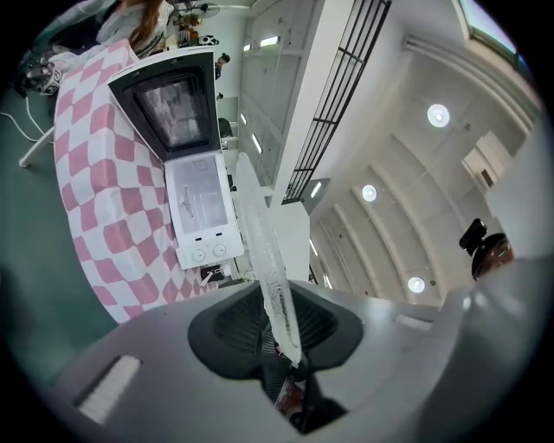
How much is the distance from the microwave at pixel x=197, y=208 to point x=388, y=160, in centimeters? 571.8 centimeters
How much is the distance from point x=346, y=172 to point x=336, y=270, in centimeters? 458.3 centimeters
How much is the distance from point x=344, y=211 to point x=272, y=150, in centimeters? 431.5 centimeters
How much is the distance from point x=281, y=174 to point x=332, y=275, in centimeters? 558.7 centimeters
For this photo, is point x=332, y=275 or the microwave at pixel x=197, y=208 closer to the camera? The microwave at pixel x=197, y=208 is nearer.
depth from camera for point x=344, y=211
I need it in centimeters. Around 570.7 centimeters.
